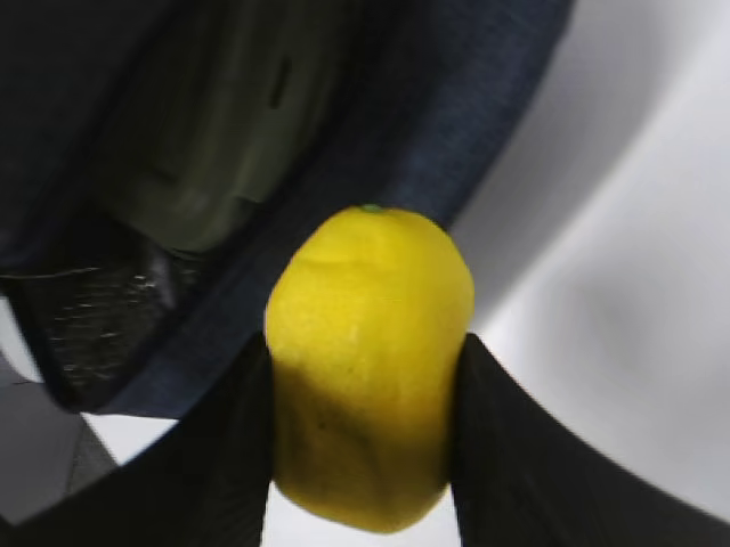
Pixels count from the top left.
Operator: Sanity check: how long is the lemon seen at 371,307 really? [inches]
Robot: About 2.3 in, I think.
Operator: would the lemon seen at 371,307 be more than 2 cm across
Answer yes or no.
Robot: Yes.
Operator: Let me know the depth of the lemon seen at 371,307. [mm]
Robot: Maybe 95 mm.
